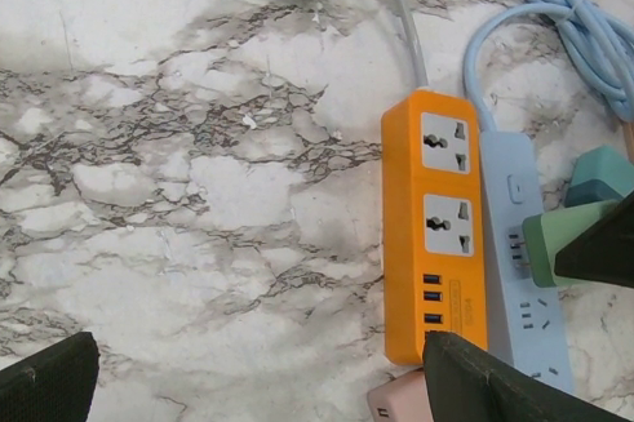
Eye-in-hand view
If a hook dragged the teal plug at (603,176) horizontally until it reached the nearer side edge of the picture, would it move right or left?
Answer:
Right
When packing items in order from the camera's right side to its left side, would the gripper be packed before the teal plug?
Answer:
No
